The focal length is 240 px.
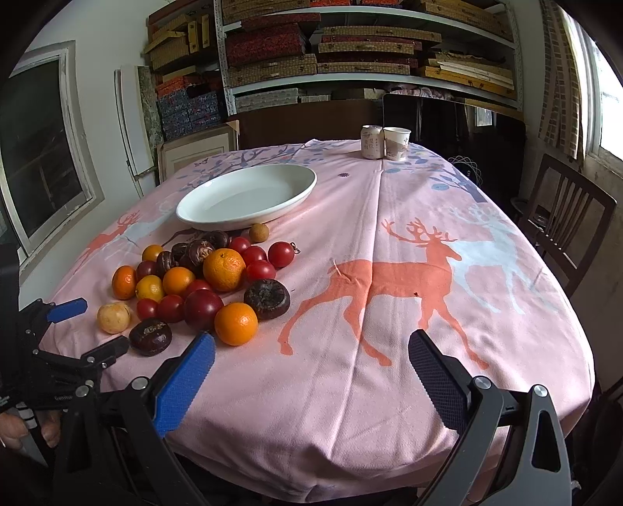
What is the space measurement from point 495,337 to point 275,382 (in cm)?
19.0

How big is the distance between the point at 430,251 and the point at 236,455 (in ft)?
0.937

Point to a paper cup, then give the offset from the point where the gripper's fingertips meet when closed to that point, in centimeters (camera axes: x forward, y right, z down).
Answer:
(397, 143), offset (40.0, 21.5, -34.8)

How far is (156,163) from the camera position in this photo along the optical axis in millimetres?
1376

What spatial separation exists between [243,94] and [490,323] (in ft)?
5.350

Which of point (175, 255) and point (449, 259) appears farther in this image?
point (175, 255)

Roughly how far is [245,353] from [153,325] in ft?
0.326

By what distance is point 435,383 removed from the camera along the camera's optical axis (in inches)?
3.09

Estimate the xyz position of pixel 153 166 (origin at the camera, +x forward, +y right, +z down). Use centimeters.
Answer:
(135.4, -116.5, -72.2)

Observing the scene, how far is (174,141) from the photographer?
4.209 feet

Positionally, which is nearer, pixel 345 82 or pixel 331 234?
pixel 331 234

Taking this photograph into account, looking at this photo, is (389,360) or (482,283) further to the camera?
(482,283)

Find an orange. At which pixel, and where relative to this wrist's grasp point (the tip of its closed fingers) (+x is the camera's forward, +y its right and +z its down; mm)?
[235, 323], offset (50, -62, 10)

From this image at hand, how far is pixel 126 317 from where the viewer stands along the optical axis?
0.661ft

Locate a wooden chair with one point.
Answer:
(565, 218)

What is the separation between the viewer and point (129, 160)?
1.123 meters

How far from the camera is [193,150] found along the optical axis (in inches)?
51.03

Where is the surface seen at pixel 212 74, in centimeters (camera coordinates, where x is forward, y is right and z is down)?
(136.3, -81.7, -155.3)

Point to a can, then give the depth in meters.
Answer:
(372,141), 0.555 meters

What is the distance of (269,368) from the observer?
16.8cm

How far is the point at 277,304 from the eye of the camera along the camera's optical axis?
0.686 feet

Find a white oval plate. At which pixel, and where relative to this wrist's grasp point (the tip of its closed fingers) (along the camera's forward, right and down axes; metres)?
(247, 196), offset (0.309, -0.128, -0.170)
